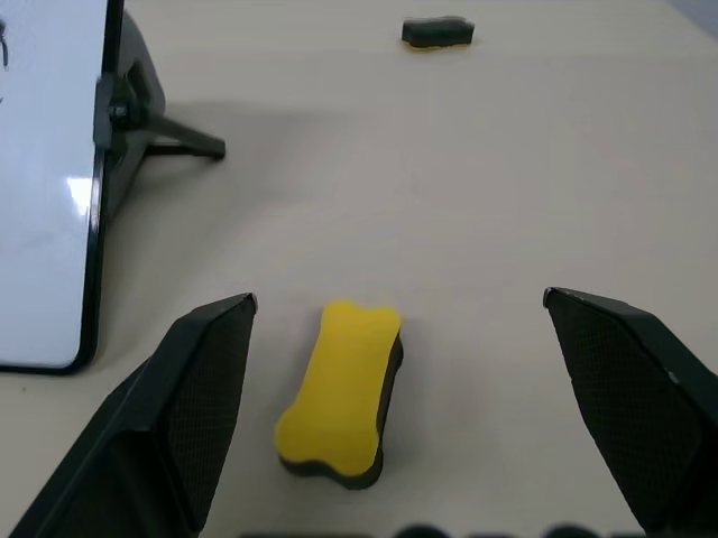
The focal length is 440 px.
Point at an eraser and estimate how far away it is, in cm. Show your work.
Position in the image: (340, 392)
Edges: (323, 475), (355, 304)
Size in the image = √((355 − 323)² + (475 − 304)²) = 174 px
True size ≈ 6.2 cm
Depth = focal length × true size ÷ size in the image = 440 × 6.2 ÷ 174 = 15.7 cm
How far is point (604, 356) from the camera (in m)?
0.080
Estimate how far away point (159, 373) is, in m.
0.065
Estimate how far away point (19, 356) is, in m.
0.172
